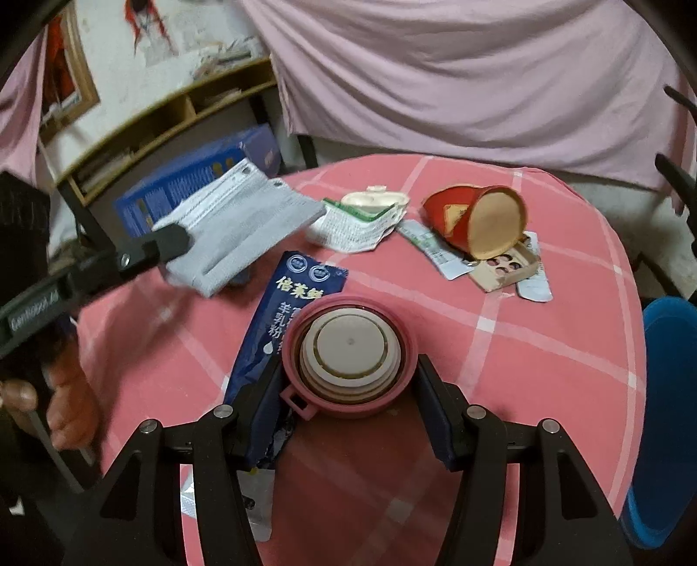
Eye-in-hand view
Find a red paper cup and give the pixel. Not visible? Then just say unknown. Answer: 479,227
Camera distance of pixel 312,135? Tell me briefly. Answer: Looking through the camera, pixel 312,135 is about 109.9 centimetres away.
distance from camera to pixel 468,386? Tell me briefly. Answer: Measured from the camera, pixel 468,386 is 10.0 centimetres away.
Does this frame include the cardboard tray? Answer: Yes.
